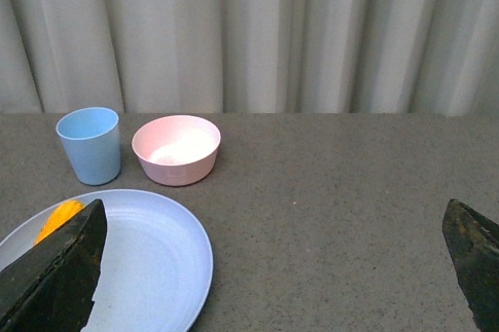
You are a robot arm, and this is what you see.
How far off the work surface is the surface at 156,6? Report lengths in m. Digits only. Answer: 0.190
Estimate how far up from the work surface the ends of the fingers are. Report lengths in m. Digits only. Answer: 0.278
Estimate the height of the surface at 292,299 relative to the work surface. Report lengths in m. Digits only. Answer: 0.000
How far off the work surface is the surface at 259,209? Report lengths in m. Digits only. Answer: 0.000
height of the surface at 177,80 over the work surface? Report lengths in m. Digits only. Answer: 0.066
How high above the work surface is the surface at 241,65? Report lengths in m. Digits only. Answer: 0.082
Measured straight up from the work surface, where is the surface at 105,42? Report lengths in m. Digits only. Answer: 0.133
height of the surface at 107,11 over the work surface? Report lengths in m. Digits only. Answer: 0.178
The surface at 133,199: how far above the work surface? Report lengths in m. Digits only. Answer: 0.023
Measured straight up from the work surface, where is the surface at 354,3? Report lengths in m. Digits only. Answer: 0.188
